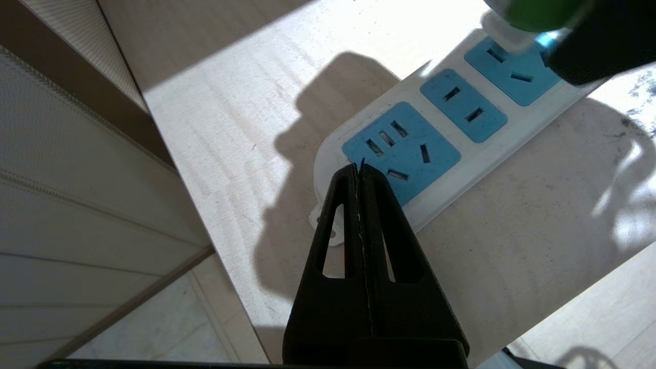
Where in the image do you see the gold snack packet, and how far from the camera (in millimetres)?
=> I don't see any gold snack packet in this image.
